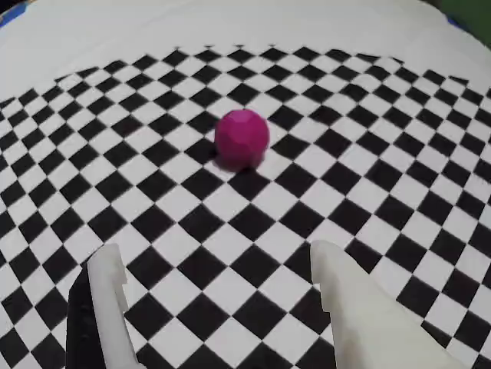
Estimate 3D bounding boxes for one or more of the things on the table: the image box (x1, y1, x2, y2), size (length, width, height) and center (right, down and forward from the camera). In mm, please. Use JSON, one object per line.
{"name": "magenta faceted ball", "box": [215, 109, 269, 168], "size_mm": [31, 21, 32], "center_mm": [-2, -24, 253]}

